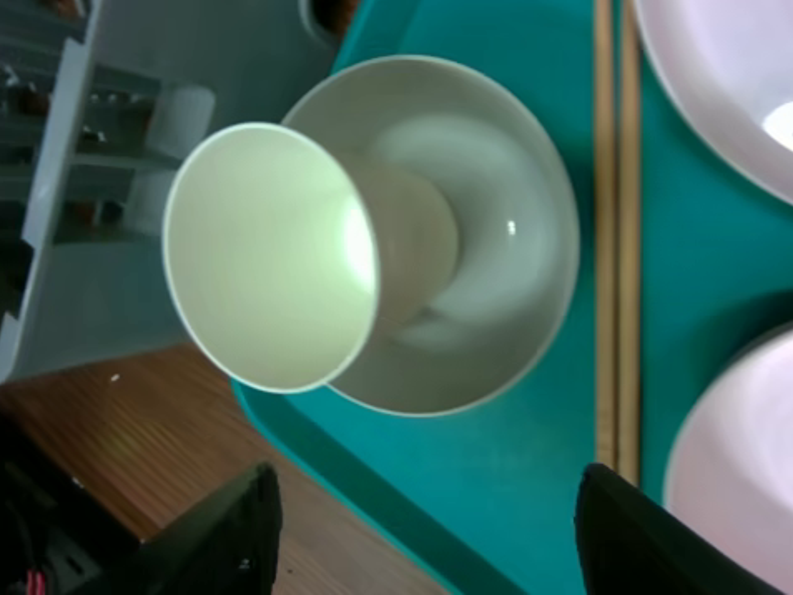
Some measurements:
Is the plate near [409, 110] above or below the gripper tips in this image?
Above.
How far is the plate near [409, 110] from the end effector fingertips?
Around 0.144 metres.
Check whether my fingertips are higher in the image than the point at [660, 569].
Yes.
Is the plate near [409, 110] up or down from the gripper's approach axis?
Up.
